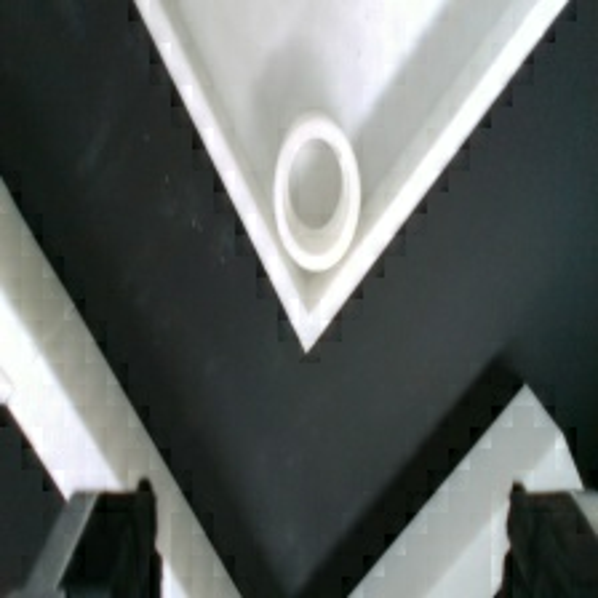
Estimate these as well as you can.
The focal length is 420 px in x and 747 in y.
> is there a panel here
Answer in JSON.
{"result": true}
